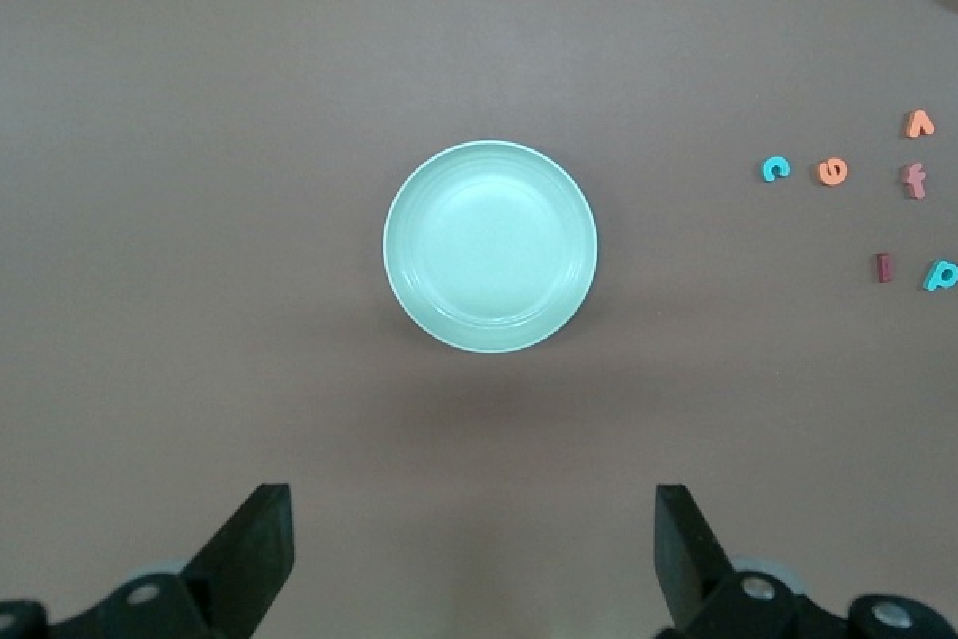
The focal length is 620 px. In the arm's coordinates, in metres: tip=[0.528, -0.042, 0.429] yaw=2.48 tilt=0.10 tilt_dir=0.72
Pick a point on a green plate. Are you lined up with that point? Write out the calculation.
Green plate: pixel (488, 245)
Where the gripper would land: (511, 244)
Offset right in the image ≈ -0.021 m
Offset up in the image ≈ 0.000 m
Image right, in the arm's axes = (cos(yaw), sin(yaw)) = (cos(2.48), sin(2.48)) = (-0.789, 0.614)
Image up, in the arm's axes = (-sin(yaw), cos(yaw)) = (-0.614, -0.789)
Move = offset right × image right + offset up × image up = -0.021 × (-0.789, 0.614) + 0.000 × (-0.614, -0.789) = (0.017, -0.013) m
New position = tip + move = (0.528, -0.042) + (0.017, -0.013) = (0.545, -0.055) m
Distance to move = √(0.017² + (-0.013)²) = 0.021 m
Lined up (within 0.02 m)? 0.021 ≥ 0.02, so no
